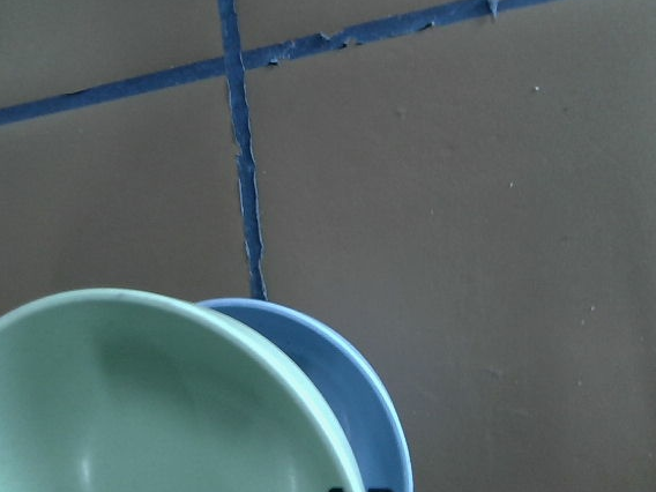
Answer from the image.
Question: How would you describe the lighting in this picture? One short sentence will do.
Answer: The lighting is fairly dim, with a soft sheen on the surfaces.

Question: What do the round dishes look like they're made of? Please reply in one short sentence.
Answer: They look like they are made of smooth plastic.

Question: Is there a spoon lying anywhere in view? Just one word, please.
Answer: No

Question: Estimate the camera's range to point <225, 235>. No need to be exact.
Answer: 275 millimetres.

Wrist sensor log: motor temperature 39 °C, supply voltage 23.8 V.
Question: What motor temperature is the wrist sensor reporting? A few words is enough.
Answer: 39 °C

